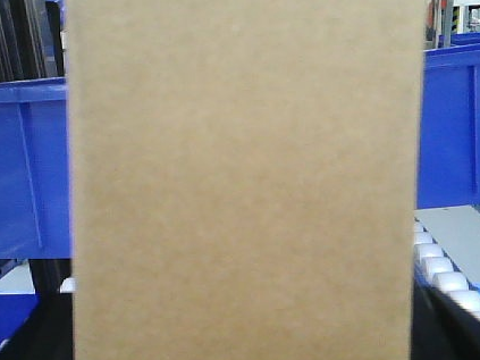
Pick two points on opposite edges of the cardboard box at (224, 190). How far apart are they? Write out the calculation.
Actual size ≈ 4.8 cm
Opposite edges: (72, 190), (415, 190)
Size in pixels = 415 - 72 = 343 px
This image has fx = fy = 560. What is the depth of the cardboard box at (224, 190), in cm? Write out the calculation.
Distance from the camera = focal length · actual size / size in pixels = 560 · 4.8 / 343 = 7.8 cm
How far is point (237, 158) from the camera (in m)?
0.075
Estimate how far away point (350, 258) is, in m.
0.077
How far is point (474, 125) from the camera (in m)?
0.601
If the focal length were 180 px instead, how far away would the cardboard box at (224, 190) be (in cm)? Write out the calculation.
Distance from the camera = focal length · actual size / size in pixels = 180 · 4.8 / 343 = 2.5 cm
